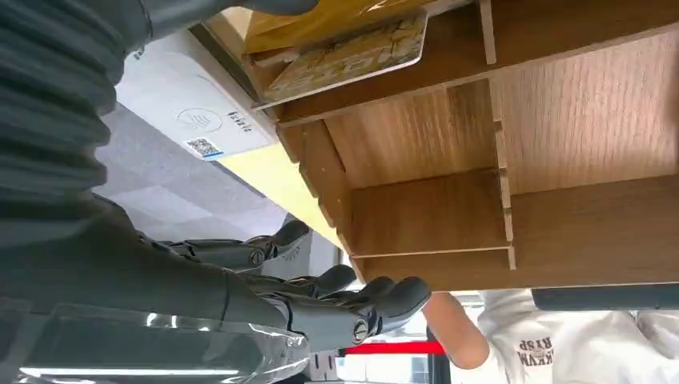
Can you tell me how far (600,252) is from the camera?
0.183 meters

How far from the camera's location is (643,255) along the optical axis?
0.572 feet

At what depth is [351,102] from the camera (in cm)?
15.1

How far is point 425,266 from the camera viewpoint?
0.222 meters

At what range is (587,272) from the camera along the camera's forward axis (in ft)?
0.596

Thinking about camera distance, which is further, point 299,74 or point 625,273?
point 625,273

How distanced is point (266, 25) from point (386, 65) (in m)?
0.087

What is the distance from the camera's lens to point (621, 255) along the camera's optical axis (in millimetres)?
178

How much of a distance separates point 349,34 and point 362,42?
0.048ft

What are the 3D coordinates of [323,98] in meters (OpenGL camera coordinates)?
(-0.008, 0.045, -0.160)

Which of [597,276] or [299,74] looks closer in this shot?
[299,74]

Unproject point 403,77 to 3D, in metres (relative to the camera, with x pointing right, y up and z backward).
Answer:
(0.026, 0.049, -0.144)

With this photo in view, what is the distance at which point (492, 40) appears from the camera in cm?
12.2

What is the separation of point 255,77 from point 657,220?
214mm

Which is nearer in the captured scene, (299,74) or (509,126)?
(299,74)

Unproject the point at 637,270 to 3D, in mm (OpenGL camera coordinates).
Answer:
(150, -38, -173)

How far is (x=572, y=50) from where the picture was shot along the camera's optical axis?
0.116 meters

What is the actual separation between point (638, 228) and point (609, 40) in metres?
0.119

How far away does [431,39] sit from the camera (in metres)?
0.148

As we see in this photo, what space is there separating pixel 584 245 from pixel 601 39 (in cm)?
11.9
